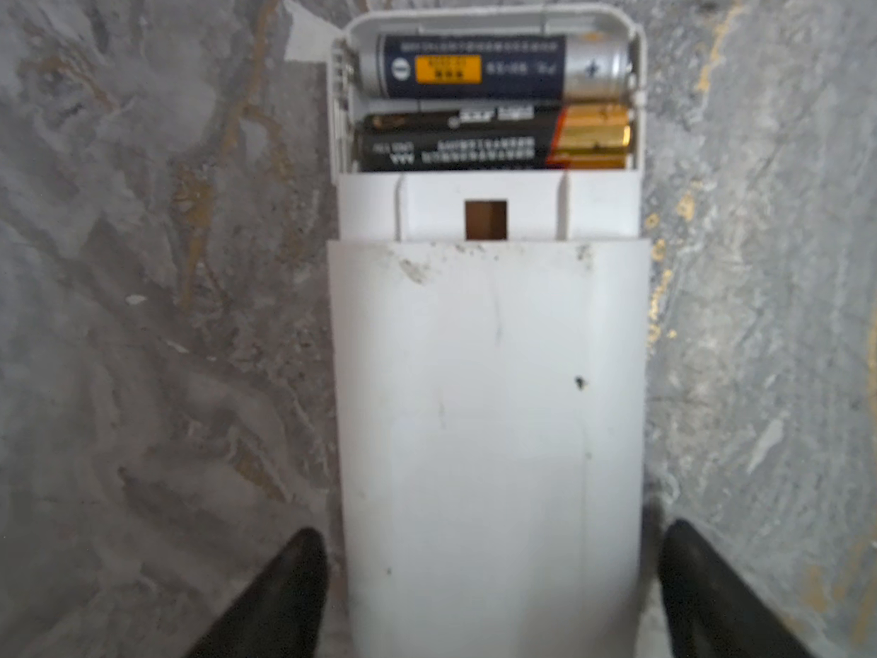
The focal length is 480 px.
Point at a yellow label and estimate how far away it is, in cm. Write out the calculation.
Position in the image: (437, 69)
Edge pixels: (415, 69), (481, 69)
Size in the image = 481 - 415 = 66 px
Real size ≈ 1.0 cm
Distance = focal length · real size / size in the image = 480 · 1.0 / 66 = 7.3 cm
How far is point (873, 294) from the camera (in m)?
0.09
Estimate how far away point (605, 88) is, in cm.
7.6
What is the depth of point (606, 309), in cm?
7.5
